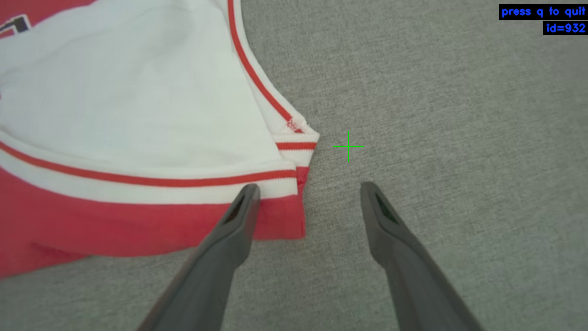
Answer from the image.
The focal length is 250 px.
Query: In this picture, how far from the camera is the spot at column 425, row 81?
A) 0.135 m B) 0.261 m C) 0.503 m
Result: A)
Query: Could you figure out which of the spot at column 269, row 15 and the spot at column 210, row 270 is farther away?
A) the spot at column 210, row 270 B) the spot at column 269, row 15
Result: B)
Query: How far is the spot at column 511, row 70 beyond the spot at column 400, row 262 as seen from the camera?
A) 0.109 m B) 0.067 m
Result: B)
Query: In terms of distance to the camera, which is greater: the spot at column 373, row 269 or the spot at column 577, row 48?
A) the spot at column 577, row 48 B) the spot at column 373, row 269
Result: A)
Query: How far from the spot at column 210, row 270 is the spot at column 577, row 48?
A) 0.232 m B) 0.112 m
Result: A)
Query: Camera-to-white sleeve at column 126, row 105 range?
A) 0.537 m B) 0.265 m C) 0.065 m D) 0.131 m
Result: D)
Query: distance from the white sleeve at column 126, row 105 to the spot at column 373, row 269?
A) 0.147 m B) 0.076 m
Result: A)
